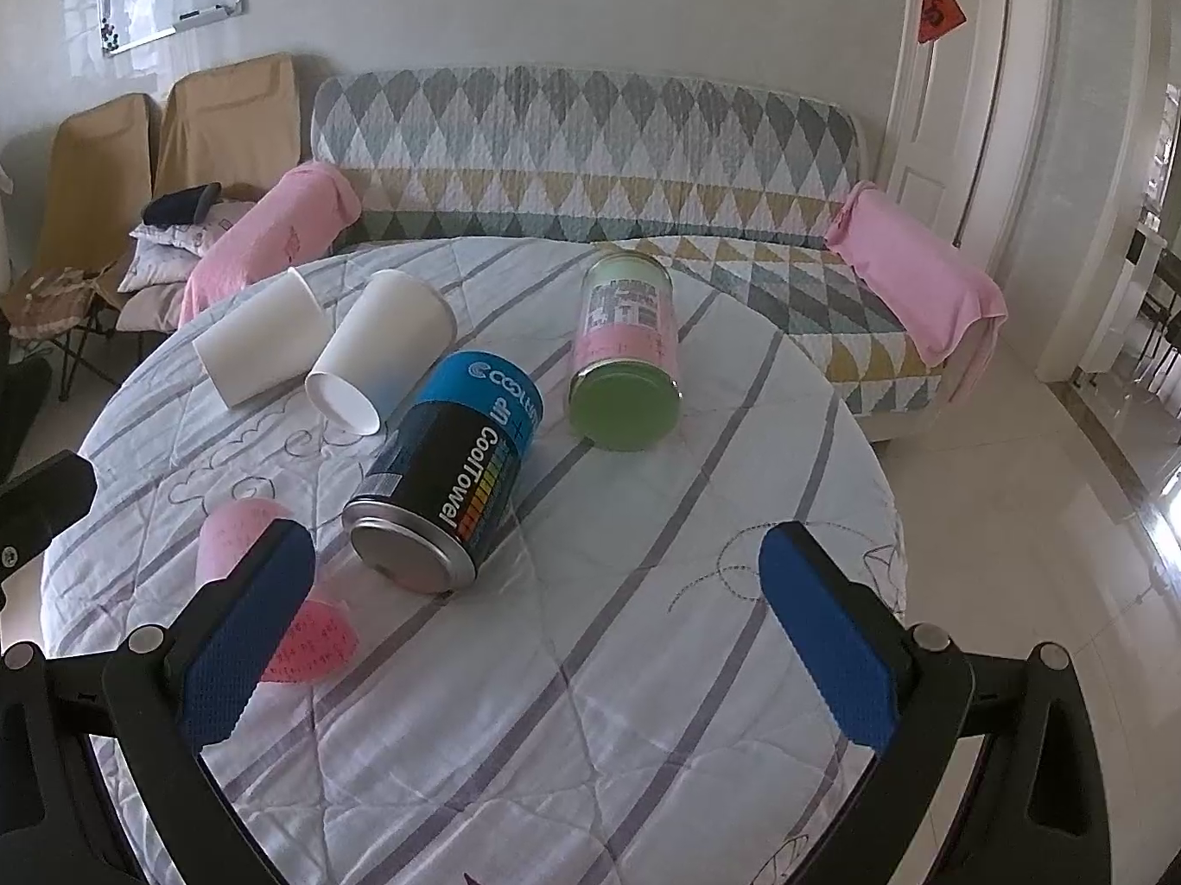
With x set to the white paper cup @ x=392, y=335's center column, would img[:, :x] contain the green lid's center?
no
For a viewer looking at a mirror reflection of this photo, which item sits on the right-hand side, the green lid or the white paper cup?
the white paper cup
